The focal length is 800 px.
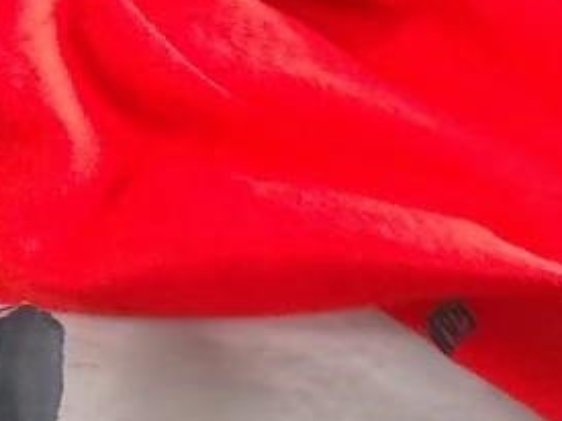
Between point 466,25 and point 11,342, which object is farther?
point 466,25

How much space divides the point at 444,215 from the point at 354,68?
2.7 cm

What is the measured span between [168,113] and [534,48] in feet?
0.19

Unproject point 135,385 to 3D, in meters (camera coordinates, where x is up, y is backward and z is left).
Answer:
(-0.026, -0.118, 0.022)

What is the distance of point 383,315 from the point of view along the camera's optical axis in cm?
12.5

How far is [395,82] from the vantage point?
12.9 centimetres

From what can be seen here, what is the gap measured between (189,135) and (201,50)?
1.4cm

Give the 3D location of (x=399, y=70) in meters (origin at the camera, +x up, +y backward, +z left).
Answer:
(0.023, -0.132, -0.019)

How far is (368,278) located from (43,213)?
0.05 meters

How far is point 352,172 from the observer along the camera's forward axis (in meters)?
0.12

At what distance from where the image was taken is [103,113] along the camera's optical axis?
4.92 inches

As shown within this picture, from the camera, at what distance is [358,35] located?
136 mm

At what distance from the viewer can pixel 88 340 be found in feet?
0.39

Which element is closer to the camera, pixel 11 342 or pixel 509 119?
pixel 11 342

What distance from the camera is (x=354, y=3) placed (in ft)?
0.45

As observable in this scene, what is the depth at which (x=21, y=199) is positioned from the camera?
11.4cm

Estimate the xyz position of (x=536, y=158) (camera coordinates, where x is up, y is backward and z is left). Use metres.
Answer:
(0.008, -0.126, -0.040)

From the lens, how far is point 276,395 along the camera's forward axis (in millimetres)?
118

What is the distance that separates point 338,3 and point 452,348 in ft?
0.20
